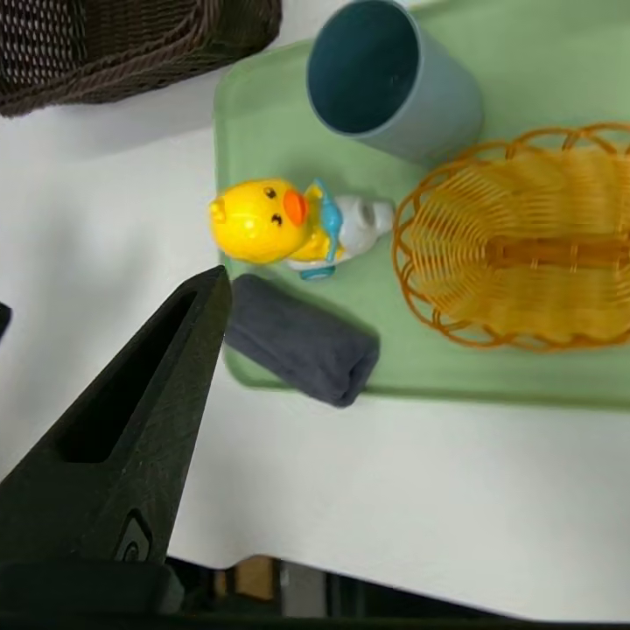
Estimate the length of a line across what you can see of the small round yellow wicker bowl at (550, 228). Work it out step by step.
Physical span ≈ 13.6 cm
Edge pixels: (553, 128), (573, 348)
Apparent span = √((573 - 553)² + (348 - 128)²) = 221 px
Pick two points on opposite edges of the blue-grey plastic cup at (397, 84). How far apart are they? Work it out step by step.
Physical span ≈ 6.9 cm
Edge pixels: (346, 137), (437, 44)
Apparent span = √((437 - 346)² + (137 - 44)²) = 130 px
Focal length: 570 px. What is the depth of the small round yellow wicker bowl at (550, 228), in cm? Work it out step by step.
Depth = focal length × physical span / apparent span = 570 × 13.6 / 221 = 35.1 cm
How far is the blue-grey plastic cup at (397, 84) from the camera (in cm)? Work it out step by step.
Depth = focal length × physical span / apparent span = 570 × 6.9 / 130 = 30.3 cm
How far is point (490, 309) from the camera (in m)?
0.341
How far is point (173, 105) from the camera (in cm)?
51.8
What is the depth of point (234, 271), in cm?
48.4
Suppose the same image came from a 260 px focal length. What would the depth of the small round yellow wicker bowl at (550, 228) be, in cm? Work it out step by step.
Depth = focal length × physical span / apparent span = 260 × 13.6 / 221 = 16.0 cm
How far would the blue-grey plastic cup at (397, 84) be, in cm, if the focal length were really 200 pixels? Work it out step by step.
Depth = focal length × physical span / apparent span = 200 × 6.9 / 130 = 10.6 cm
